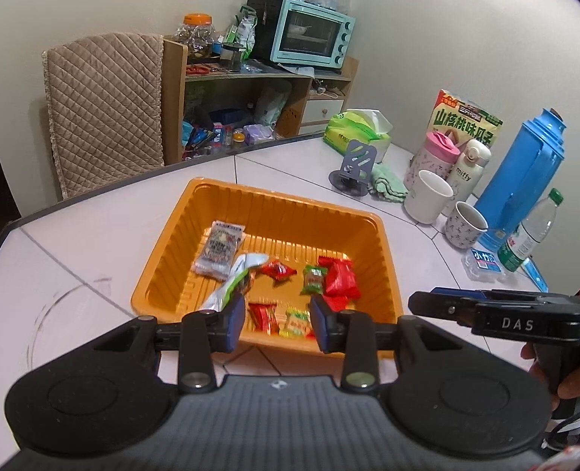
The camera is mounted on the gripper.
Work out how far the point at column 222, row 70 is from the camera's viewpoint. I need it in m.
Around 0.841 m.
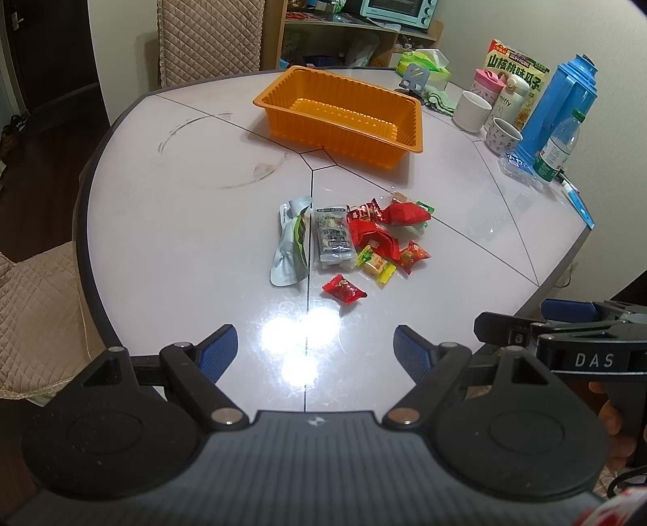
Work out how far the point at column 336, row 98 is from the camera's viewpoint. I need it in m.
Around 0.562 m.
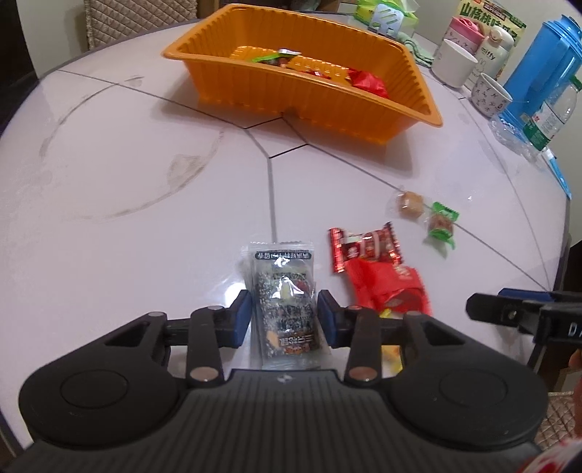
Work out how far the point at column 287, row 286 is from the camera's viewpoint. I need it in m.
Around 0.151 m.
